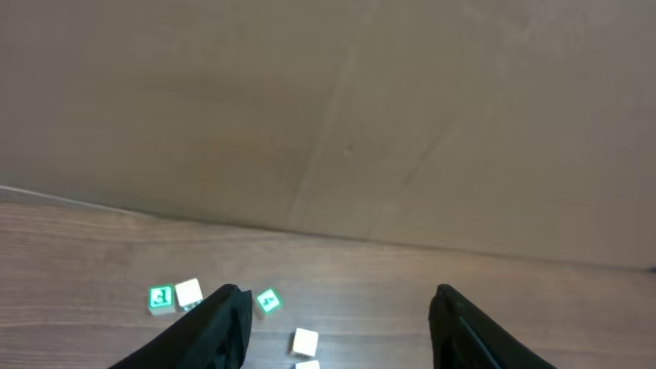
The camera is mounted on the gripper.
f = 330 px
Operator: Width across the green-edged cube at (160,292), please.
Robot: 3.3 cm or so.
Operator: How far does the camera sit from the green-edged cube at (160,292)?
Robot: Around 44.8 cm.
